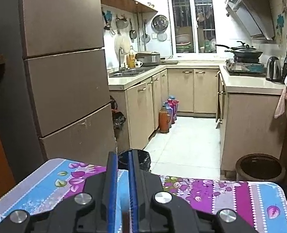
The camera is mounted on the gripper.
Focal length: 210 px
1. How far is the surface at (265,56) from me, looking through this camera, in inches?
Approx. 71.5 in.
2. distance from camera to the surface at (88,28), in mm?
Approx. 1015 mm.
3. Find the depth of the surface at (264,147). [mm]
Approx. 1439 mm.
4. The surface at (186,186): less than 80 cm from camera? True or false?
True.
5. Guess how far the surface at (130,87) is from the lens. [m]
Approx. 1.749 m.
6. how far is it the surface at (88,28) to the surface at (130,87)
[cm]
Approx. 78.9 cm.
